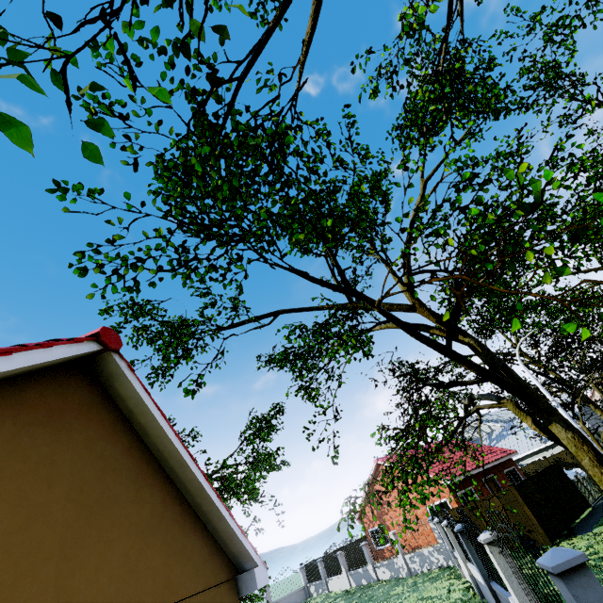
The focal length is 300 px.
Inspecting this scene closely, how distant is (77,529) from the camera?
8.54 ft

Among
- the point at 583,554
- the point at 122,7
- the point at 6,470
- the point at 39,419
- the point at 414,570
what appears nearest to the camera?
the point at 122,7

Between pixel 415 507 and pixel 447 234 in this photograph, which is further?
pixel 415 507

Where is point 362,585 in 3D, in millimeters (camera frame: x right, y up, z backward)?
(4409, -20610, -21875)

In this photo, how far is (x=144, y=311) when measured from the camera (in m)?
10.9

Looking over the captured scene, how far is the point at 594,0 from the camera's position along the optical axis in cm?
839

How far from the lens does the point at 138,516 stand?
10.7ft

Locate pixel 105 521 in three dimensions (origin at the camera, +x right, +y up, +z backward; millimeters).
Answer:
(-1872, -2096, -2873)

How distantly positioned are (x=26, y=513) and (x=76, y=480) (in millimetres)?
486

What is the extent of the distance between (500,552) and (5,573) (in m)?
8.08

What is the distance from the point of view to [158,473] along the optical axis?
3836mm

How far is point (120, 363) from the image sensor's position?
3.57 meters

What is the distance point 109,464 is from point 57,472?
1.97ft

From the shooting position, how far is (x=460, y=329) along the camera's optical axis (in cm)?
893

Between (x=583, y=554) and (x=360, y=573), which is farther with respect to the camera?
(x=360, y=573)

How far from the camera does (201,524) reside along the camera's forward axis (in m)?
4.20

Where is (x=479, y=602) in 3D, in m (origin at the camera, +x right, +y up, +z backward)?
(6.66, -11.29, -11.30)

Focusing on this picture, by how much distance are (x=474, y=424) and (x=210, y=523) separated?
4508 cm

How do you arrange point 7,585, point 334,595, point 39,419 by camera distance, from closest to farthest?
point 7,585, point 39,419, point 334,595

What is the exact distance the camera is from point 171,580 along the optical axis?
3303 mm

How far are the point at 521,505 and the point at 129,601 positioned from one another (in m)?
18.7

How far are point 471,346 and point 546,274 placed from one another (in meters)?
6.69

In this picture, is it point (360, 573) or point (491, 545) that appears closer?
point (491, 545)
